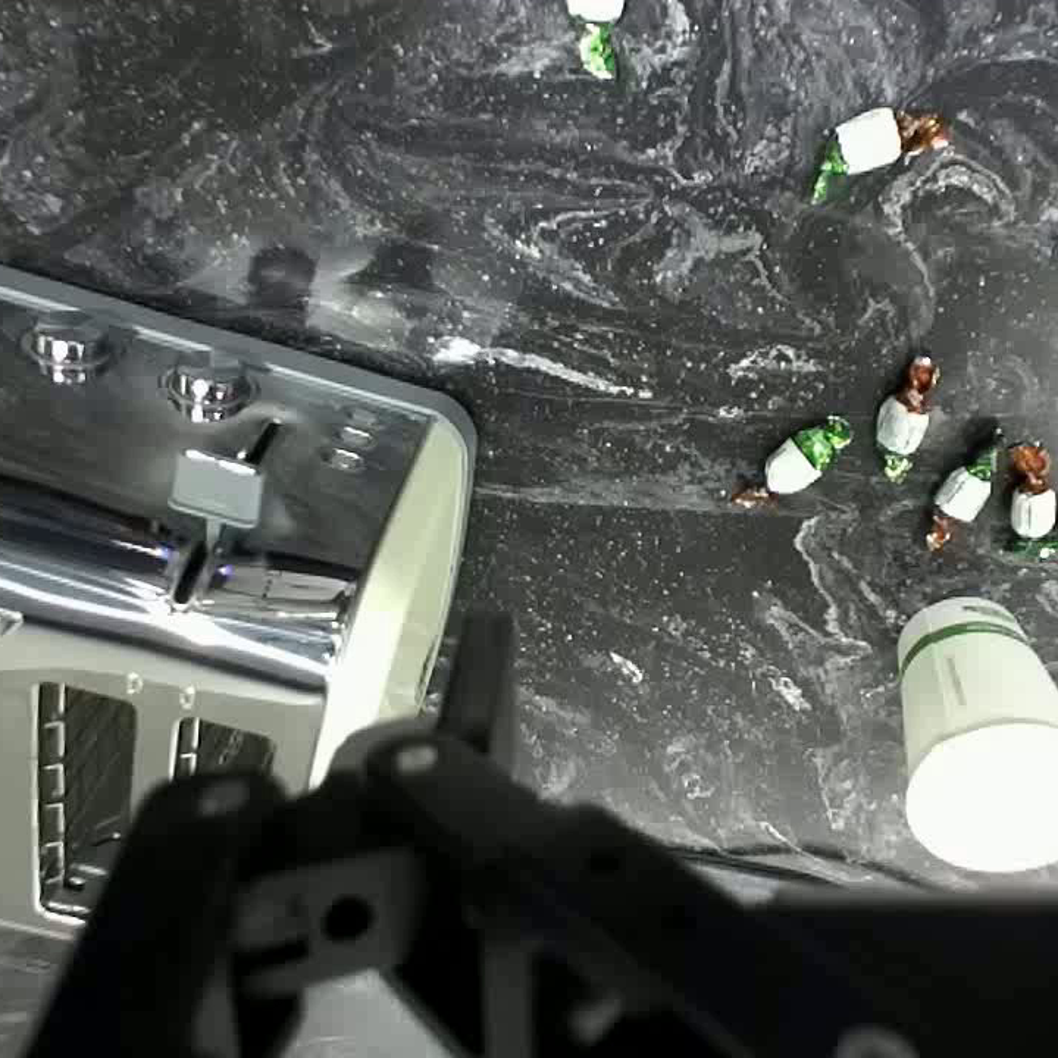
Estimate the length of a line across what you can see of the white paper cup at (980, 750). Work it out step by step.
Actual size: about 12.5 cm
Edges: (902, 630), (1052, 862)
Apparent size = sqrt((1052 - 902)^2 + (862 - 630)^2) = 276 px
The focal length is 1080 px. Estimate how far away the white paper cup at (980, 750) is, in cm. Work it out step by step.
Distance from the camera = focal length * actual size / apparent size = 1080 * 12.5 / 276 = 48.9 cm
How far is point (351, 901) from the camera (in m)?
0.114
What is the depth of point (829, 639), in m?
0.563
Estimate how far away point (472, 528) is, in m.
0.541
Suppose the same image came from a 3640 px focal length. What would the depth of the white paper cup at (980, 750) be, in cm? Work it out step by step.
Distance from the camera = focal length * actual size / apparent size = 3640 * 12.5 / 276 = 164.9 cm
